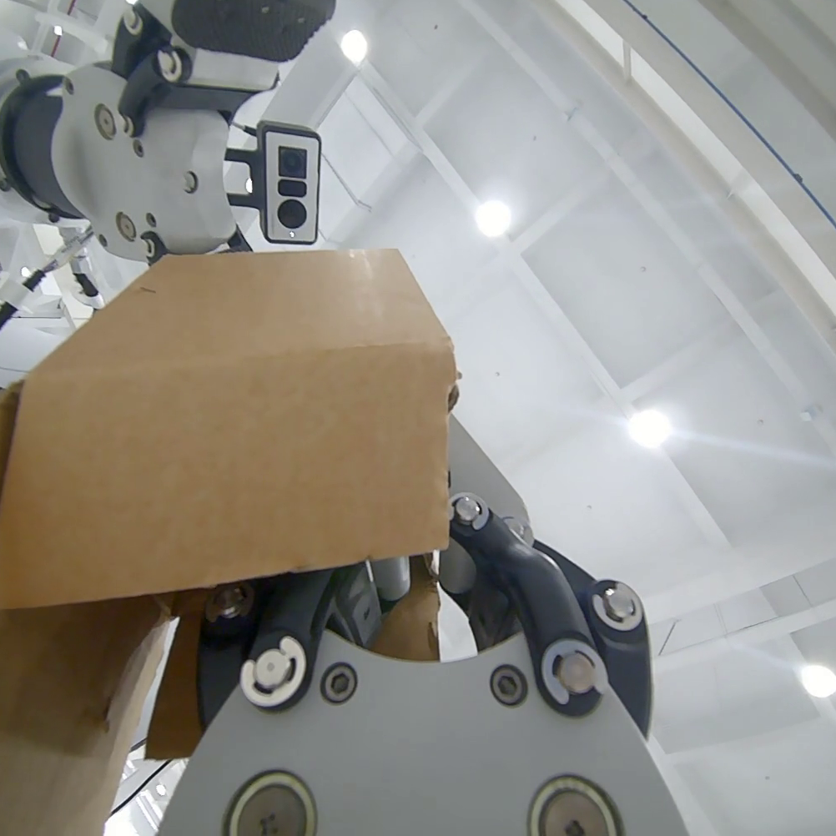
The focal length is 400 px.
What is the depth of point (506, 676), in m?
0.065
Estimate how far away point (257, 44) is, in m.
0.122
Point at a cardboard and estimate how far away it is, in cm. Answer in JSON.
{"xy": [241, 394], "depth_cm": 6.9}
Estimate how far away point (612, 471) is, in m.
4.662
